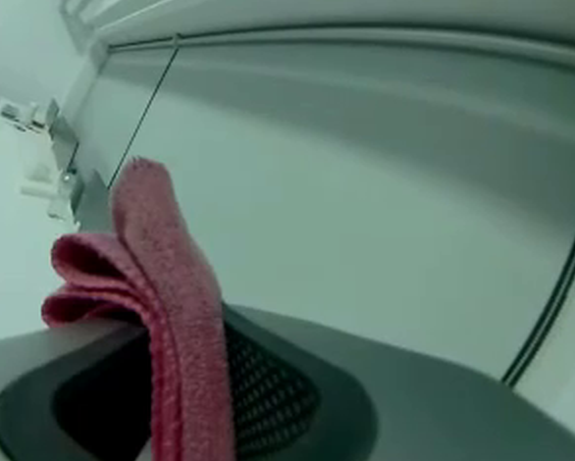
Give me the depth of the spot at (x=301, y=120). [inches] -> 31.7
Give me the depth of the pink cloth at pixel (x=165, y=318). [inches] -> 3.0
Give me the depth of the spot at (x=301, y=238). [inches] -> 29.5
